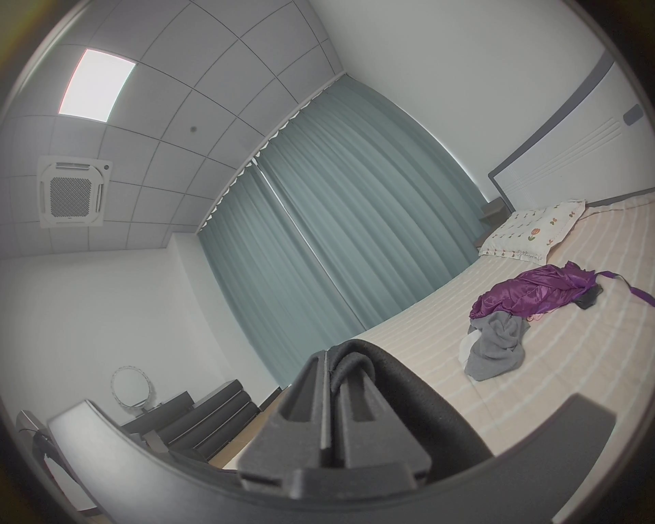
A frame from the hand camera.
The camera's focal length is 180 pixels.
| 3D distance between the spot at (200,391) and the spot at (188,197) | 2.6 metres |
| distance from camera to the spot at (200,391) | 1.6 metres |
| the spot at (267,392) depth | 2.1 metres |
| the spot at (172,225) / the spot at (218,328) distance | 1.7 metres |
| point-to-point distance the spot at (203,331)–the spot at (437,246) | 3.0 metres |
| closest between the spot at (437,246) and the spot at (203,331) | The spot at (437,246) |
| distance from camera to the spot at (172,225) | 2.1 metres |
| depth reading for the spot at (218,328) | 2.1 metres |
